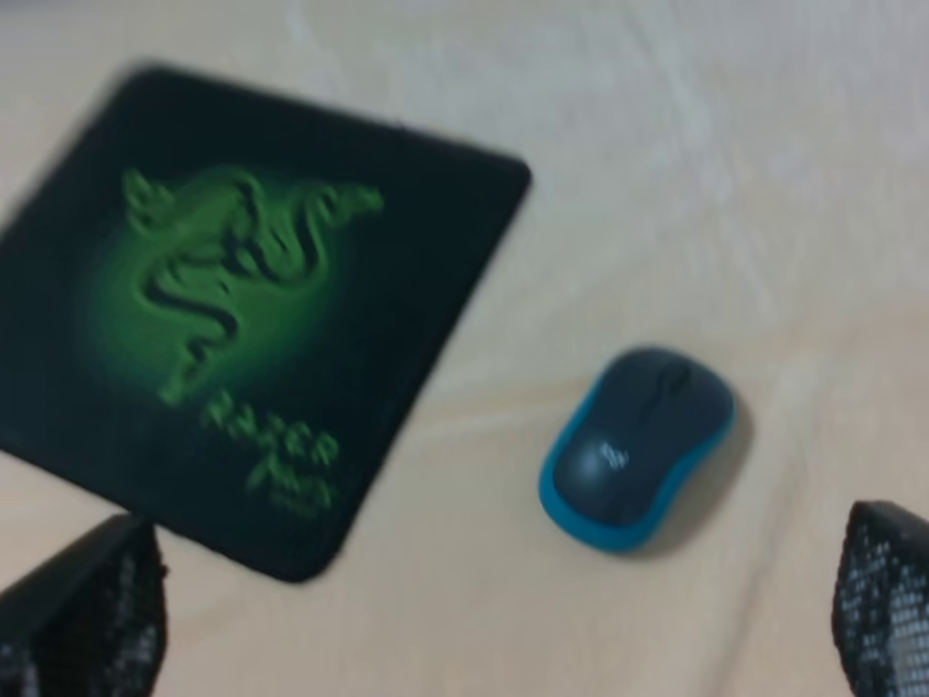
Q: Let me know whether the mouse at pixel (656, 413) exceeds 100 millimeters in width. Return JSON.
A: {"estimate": false}
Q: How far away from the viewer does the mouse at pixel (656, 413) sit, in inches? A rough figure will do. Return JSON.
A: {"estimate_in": 14}
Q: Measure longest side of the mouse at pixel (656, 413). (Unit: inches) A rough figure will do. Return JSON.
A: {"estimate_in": 4}
